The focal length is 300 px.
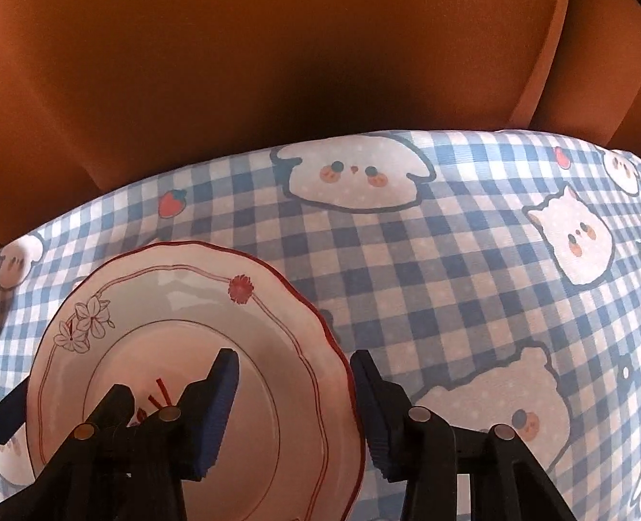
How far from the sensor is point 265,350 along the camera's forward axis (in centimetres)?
11.5

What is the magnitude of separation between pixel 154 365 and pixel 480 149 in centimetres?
25.7

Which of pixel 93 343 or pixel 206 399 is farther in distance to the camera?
pixel 93 343

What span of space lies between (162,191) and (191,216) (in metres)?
0.038

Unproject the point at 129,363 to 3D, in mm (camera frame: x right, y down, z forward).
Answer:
(-99, 53, 124)

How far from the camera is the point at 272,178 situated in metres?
0.191

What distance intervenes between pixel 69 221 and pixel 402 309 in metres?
0.277

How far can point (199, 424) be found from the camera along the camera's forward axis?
0.219ft

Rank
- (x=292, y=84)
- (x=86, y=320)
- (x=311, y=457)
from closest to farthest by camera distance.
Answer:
(x=311, y=457) < (x=86, y=320) < (x=292, y=84)

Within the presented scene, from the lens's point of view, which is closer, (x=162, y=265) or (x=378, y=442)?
(x=378, y=442)

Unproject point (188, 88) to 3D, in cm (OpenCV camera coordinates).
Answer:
(-8.4, -11.7, 15.9)

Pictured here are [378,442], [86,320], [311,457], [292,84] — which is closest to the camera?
[378,442]

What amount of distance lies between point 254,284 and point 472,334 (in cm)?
11.1

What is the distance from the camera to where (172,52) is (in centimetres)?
13.2

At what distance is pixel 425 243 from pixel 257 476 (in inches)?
5.83

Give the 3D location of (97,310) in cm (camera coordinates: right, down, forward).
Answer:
(-11.8, 2.5, 12.3)

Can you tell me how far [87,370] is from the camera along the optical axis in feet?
0.383

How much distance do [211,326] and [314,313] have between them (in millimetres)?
51

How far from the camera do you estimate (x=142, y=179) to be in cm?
20.7

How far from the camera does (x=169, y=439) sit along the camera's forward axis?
2.37 inches

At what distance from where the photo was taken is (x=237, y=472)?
0.100 m

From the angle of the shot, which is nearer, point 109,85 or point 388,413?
point 388,413

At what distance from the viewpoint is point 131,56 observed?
123mm
